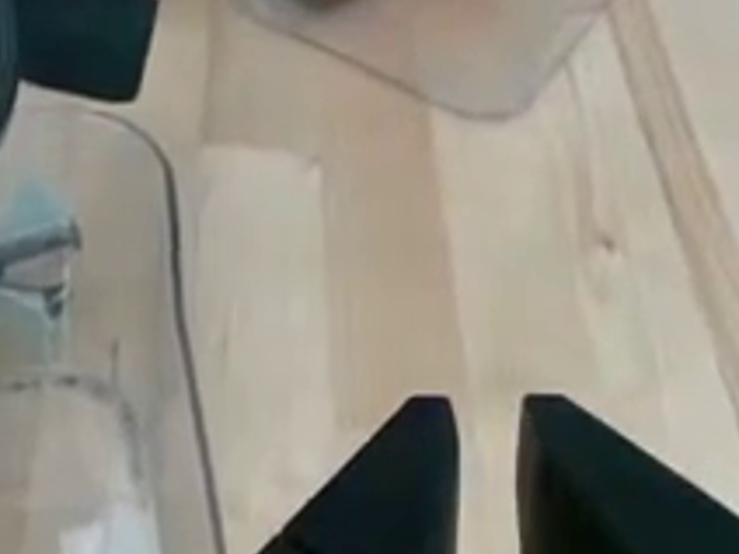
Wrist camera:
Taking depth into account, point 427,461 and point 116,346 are 31.0 cm apart.
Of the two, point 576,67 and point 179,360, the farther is point 576,67.
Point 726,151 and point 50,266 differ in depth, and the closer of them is point 50,266.
